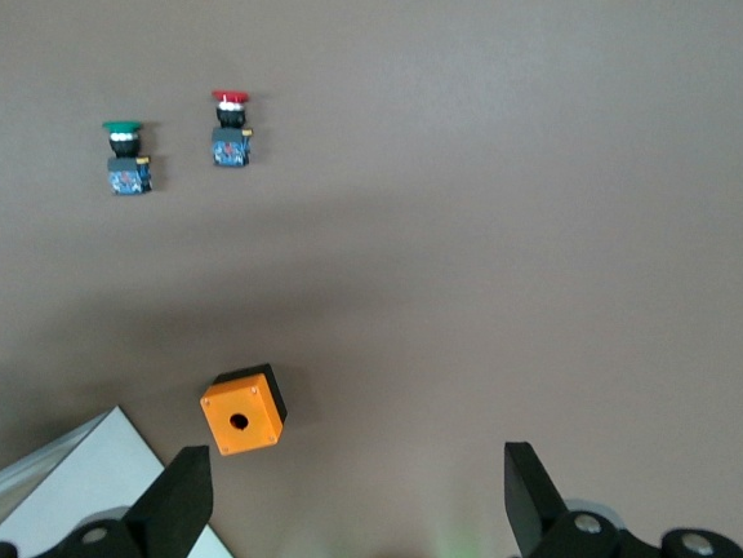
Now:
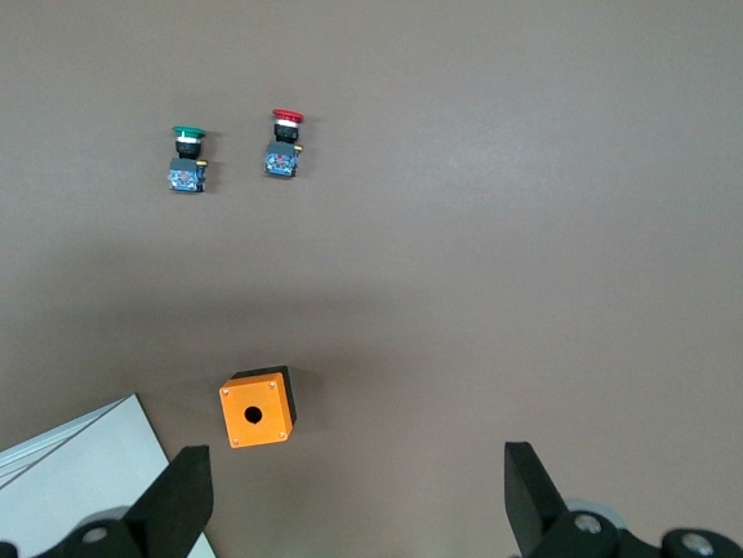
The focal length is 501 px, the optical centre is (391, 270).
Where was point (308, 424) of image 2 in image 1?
[301, 418]
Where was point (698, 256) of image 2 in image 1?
[703, 207]
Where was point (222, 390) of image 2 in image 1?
[203, 400]
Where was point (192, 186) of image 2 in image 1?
[137, 188]
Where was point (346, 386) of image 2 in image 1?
[334, 378]
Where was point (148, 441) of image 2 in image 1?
[141, 449]
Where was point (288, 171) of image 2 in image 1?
[239, 160]
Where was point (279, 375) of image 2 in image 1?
[261, 377]
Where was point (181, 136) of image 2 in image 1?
[114, 133]
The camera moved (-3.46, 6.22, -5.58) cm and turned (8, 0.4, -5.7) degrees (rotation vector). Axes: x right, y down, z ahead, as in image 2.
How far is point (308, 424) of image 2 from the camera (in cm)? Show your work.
Same point in image 1: (301, 418)
Lens distortion: small
Corrected for the turn = (301, 418) rotated by (-8, -0.4, 5.7) degrees = (274, 487)
Parallax in y = 487 - 424 = 63 px
Pixels from centre = 487 - 270 = 217 px
Depth = (focal length · move down - pixels from centre · move ahead) / parallax = (501 · 6.22 - 217 · (-5.58)) / 63 = (3116.22 - (-1210.86)) / 63 = 4327.08 / 63 = 68.7 cm
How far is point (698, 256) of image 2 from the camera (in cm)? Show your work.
Same point in image 1: (703, 207)
Lens distortion: small
Corrected for the turn = (703, 207) rotated by (-8, -0.4, 5.7) degrees = (698, 308)
Parallax in y = 308 - 256 = 52 px
Pixels from centre = 308 - 270 = 38 px
Depth = (focal length · move down - pixels from centre · move ahead) / parallax = (501 · 6.22 - 38 · (-5.58)) / 52 = (3116.22 - (-212.04)) / 52 = 3328.26 / 52 = 64.0 cm
